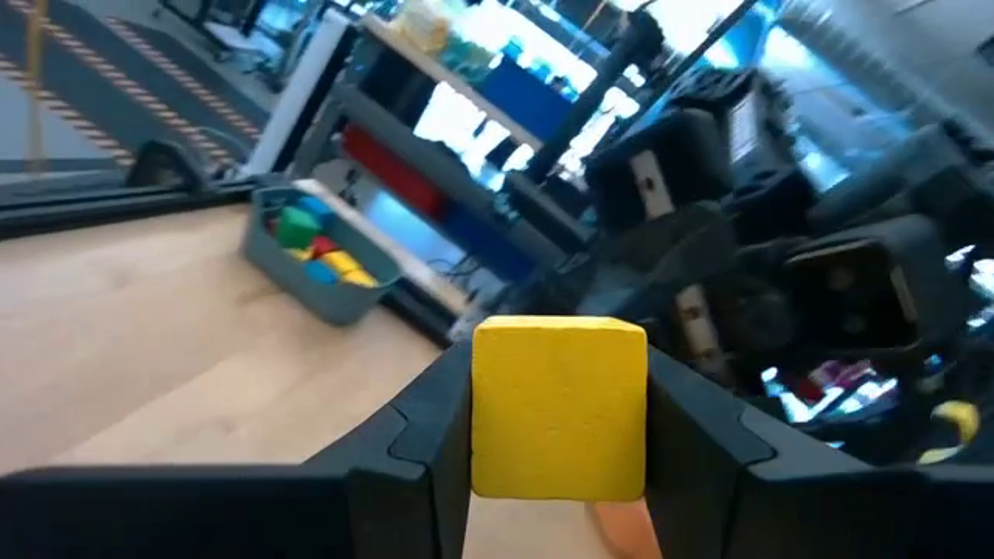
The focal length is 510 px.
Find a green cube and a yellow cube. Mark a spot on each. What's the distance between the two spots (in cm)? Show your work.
Green cube: pixel (298, 225), depth ≈ 48.5 cm
Yellow cube: pixel (357, 277), depth ≈ 52.7 cm
Offset in the image plane ≈ 6.7 cm
Depth offset = 52.7 - 48.5 = 4.2 cm
Distance = √(offset in the image plane² + depth offset²) = √(6.7² + 4.2²) = 7.9 cm
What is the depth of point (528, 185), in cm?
105.7
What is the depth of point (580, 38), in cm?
298.5
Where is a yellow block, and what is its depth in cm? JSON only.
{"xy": [561, 365], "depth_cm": 8.5}
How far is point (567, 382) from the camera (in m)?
0.085
